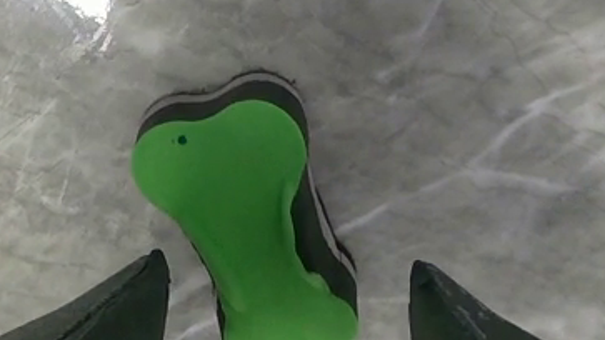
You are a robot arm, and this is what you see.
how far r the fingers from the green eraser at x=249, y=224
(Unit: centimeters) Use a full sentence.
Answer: The separation between the fingertips and the green eraser at x=249, y=224 measures 1.5 centimeters.
